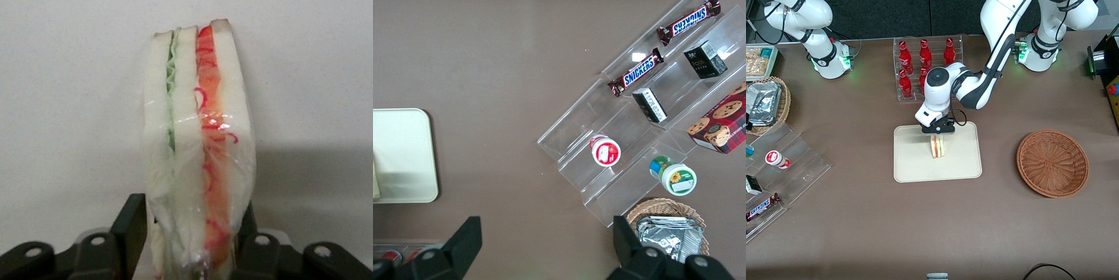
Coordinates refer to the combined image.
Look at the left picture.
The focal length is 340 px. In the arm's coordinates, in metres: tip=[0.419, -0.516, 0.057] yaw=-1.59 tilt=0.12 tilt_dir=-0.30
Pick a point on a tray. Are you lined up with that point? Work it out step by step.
Tray: at (64, 17)
Spot straight below the gripper: (191, 211)
Gap right in the image ≈ -0.077 m
Gap up in the image ≈ 0.103 m
Image right, in the arm's axes = (cos(yaw), sin(yaw)) = (cos(-1.59), sin(-1.59)) = (-0.019, -1.000)
Image up, in the arm's axes = (-sin(yaw), cos(yaw)) = (1.000, -0.019)
Move = gap right × image right + gap up × image up = -0.077 × (-0.019, -1.000) + 0.103 × (1.000, -0.019) = (0.104, 0.075) m
Goal = tip + move = (0.419, -0.516) + (0.104, 0.075) = (0.523, -0.441) m
Length of the move = √(0.104² + 0.075²) = 0.128 m
Lined up (within 0.02 m)? 0.128 ≥ 0.02, so no
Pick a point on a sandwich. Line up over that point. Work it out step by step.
Sandwich: at (201, 123)
Spot straight below the gripper: (191, 211)
Gap right in the image ≈ 0.006 m
Gap up in the image ≈ 0.045 m
Image right, in the arm's axes = (cos(yaw), sin(yaw)) = (cos(-1.59), sin(-1.59)) = (-0.019, -1.000)
Image up, in the arm's axes = (-sin(yaw), cos(yaw)) = (1.000, -0.019)
Move = gap right × image right + gap up × image up = 0.006 × (-0.019, -1.000) + 0.045 × (1.000, -0.019) = (0.045, -0.007) m
Goal = tip + move = (0.419, -0.516) + (0.045, -0.007) = (0.464, -0.523) m
Length of the move = √(0.045² + (-0.007)²) = 0.046 m
Lined up before moving (within 0.02 m)? 0.046 ≥ 0.02, so no
